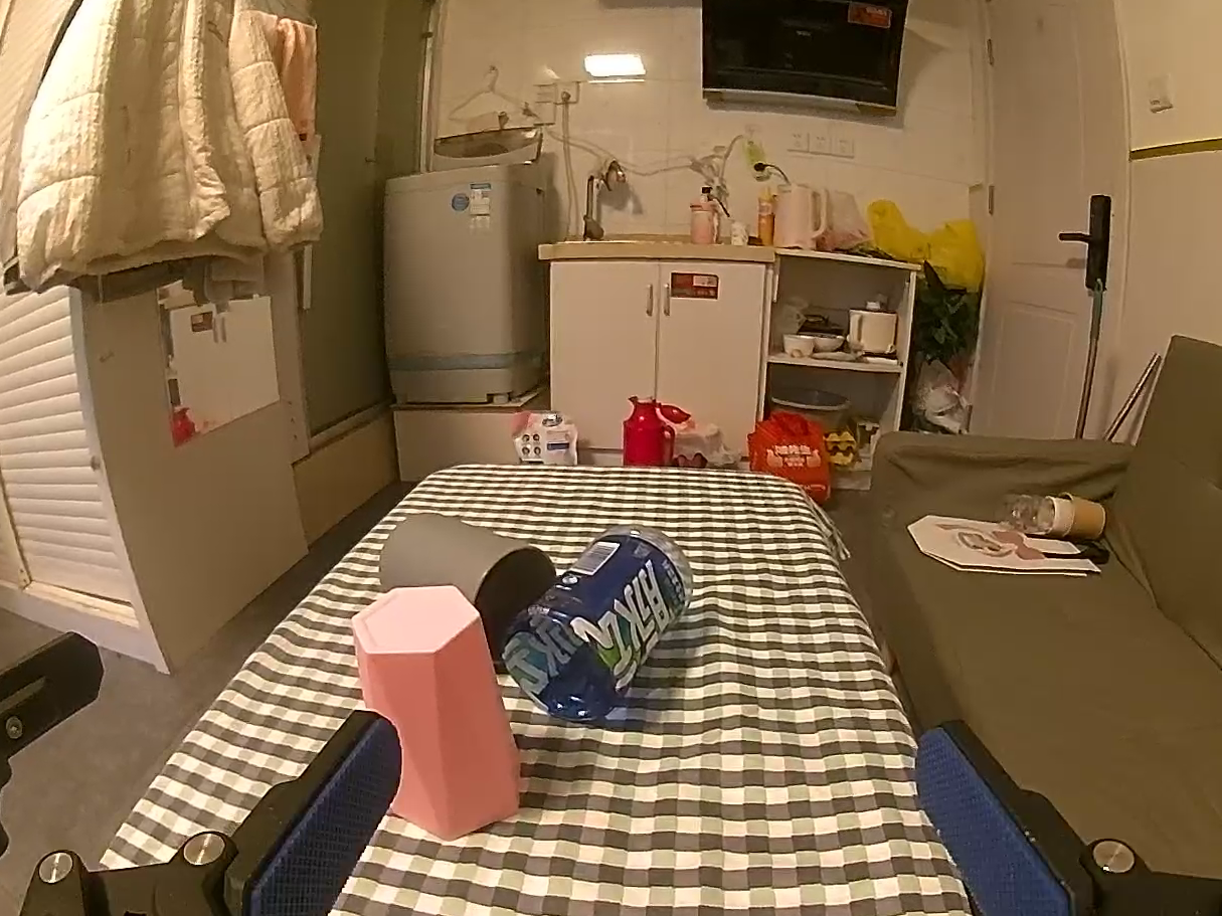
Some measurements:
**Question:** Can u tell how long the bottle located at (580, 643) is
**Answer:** 11.7 cm.

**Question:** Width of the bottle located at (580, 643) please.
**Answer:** 6.0 cm.

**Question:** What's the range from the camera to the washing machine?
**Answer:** 170.4 cm.

